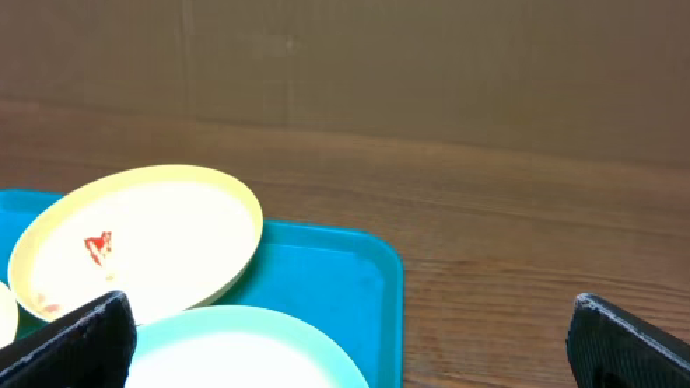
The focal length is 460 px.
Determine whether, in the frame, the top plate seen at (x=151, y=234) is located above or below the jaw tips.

The top plate seen at (x=151, y=234) appears above the jaw tips in the frame.

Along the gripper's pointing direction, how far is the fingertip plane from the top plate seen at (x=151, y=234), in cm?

Around 25.5 cm to go.

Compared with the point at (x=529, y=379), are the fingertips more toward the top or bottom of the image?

The fingertips are closer to the top edge than the point at (x=529, y=379).

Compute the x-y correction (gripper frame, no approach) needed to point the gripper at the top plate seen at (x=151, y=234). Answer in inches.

Go 6.8 in to the left and 6.2 in down.

